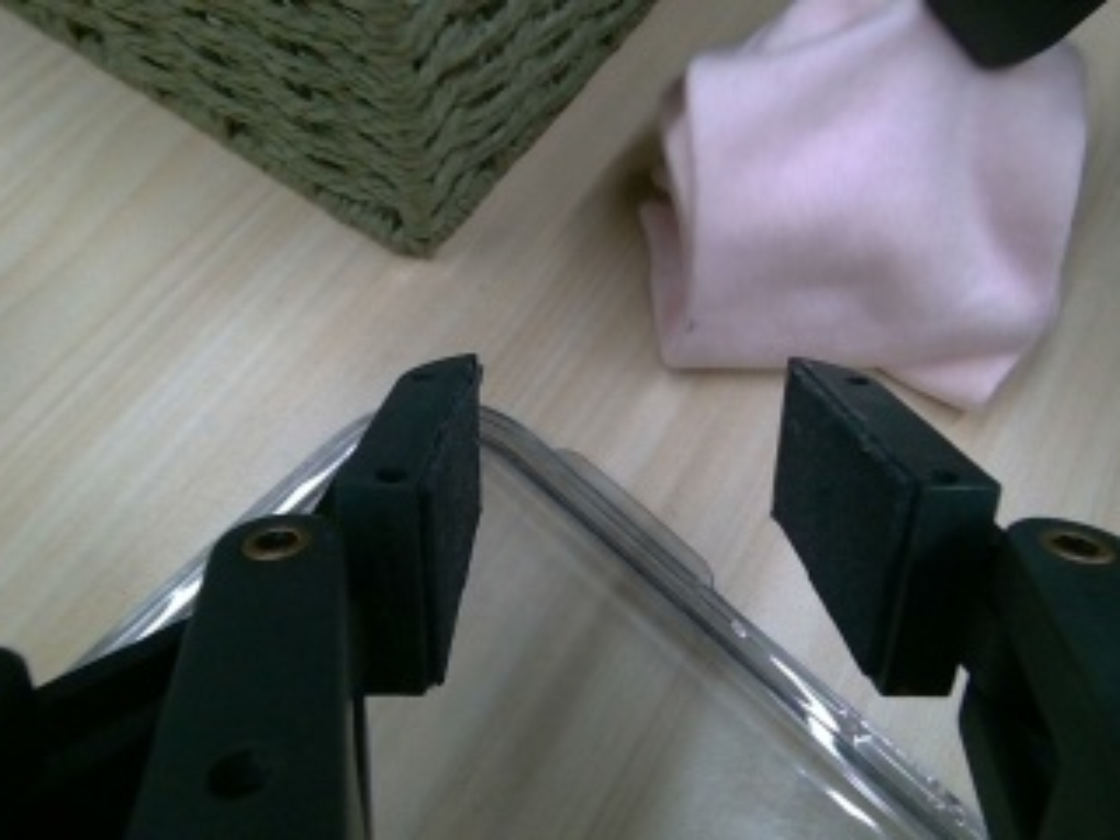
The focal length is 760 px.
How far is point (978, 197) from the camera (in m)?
0.15
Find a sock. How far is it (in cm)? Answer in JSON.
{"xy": [873, 211], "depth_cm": 14.3}
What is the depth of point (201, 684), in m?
0.06
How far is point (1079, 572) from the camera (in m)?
0.07
